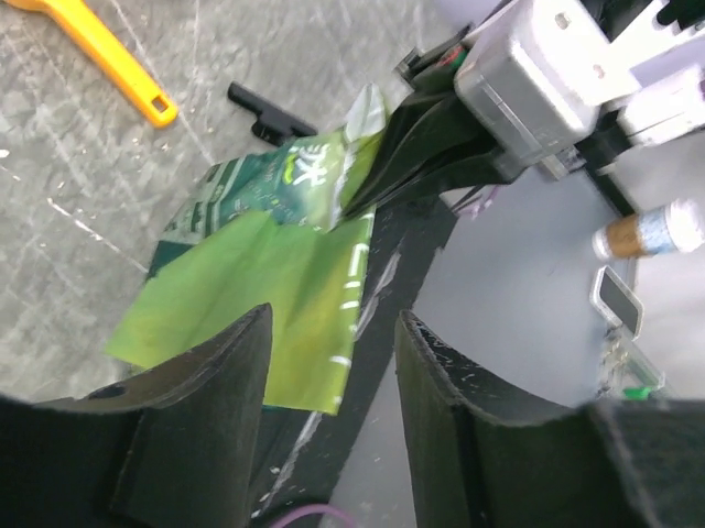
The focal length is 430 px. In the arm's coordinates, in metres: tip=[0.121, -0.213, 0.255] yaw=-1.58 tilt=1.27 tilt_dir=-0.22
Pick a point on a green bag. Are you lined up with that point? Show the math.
Green bag: at (256, 237)
Where the gripper would land if lowered straight down: (174, 367)
Gap right in the image: about 0.013 m
Gap up in the image: about 0.073 m
Image right, in the arm's axes = (cos(yaw), sin(yaw)) = (cos(-1.58), sin(-1.58)) = (-0.009, -1.000)
Image up, in the arm's axes = (-sin(yaw), cos(yaw)) = (1.000, -0.009)
Move = gap right * image right + gap up * image up = 0.013 * (-0.009, -1.000) + 0.073 * (1.000, -0.009) = (0.073, -0.014) m
New position = tip + move = (0.121, -0.213) + (0.073, -0.014) = (0.194, -0.227) m
Distance to move = sqrt(0.073^2 + (-0.014)^2) = 0.074 m
Lined up (within 0.02 m)? 0.074 >= 0.02, so no
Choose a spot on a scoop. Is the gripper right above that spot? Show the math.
Scoop: at (72, 15)
Where the gripper would land if lowered straight down: (174, 367)
Gap right in the image: about -0.117 m
Gap up in the image: about 0.250 m
Image right, in the arm's axes = (cos(yaw), sin(yaw)) = (cos(-1.58), sin(-1.58)) = (-0.009, -1.000)
Image up, in the arm's axes = (-sin(yaw), cos(yaw)) = (1.000, -0.009)
Move = gap right * image right + gap up * image up = -0.117 * (-0.009, -1.000) + 0.250 * (1.000, -0.009) = (0.251, 0.115) m
New position = tip + move = (0.121, -0.213) + (0.251, 0.115) = (0.372, -0.098) m
Distance to move = sqrt(0.251^2 + 0.115^2) = 0.276 m
Lined up (within 0.02 m)? 0.276 >= 0.02, so no
